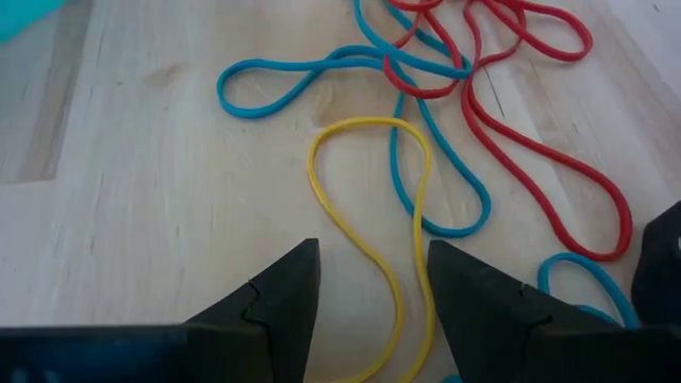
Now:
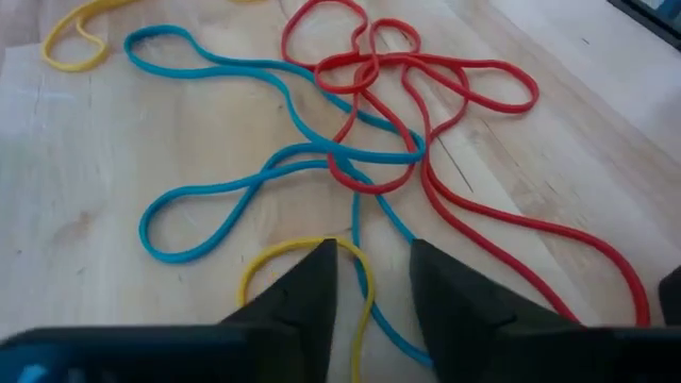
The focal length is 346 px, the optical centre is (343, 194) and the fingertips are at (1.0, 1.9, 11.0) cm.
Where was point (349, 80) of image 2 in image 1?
out of view
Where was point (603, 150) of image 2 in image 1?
[639, 109]
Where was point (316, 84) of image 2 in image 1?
out of view
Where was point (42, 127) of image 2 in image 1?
out of view
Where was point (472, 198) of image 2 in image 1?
[503, 122]
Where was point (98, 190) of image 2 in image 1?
[185, 50]
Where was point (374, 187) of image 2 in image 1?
[418, 90]
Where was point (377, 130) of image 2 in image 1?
[431, 49]
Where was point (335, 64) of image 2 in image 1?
out of view
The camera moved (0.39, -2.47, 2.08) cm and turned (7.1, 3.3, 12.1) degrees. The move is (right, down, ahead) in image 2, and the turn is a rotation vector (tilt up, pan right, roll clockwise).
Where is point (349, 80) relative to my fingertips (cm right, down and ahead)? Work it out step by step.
Match in image 1: out of view, so can't triangulate
Estimated depth ~ 15.5 cm
Right of the camera = (x - centre x) * depth / focal length = (349 - 343) * 15.5 / 346 = 0.3 cm
Down from the camera = (y - centre y) * depth / focal length = (80 - 194) * 15.5 / 346 = -5.1 cm
From the fingertips = (right, down, depth) - fingertips = (0.3, -5.1, 15.5) - (1.0, 1.9, 11.0) = (-0.7, -7.0, 4.5) cm
Is that point where the fingertips would close? no
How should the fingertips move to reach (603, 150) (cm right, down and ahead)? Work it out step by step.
Match in image 1: (639, 109)
Lens distortion: small
With the camera's turn undone = (639, 109) rotated by (-7.1, -3.3, -12.1) degrees = (580, 103)
Parallax in y = 103 - 150 = -47 px
Pixels from centre = 103 - 194 = -91 px
Depth = (focal length * move down - pixels from centre * move ahead) / parallax = (346 * (-2.47) - (-91) * 2.08) / (-47) = (-854.62 - (-189.28)) / (-47) = -665.34 / (-47) = 14.2 cm
Right of the camera = (x - centre x) * depth / focal length = (603 - 343) * 14.2 / 346 = 10.7 cm
Down from the camera = (y - centre y) * depth / focal length = (150 - 194) * 14.2 / 346 = -1.8 cm
From the fingertips = (right, down, depth) - fingertips = (10.7, -1.8, 14.2) - (1.0, 1.9, 11.0) = (9.7, -3.7, 3.2) cm
Is that point where the fingertips would close? no
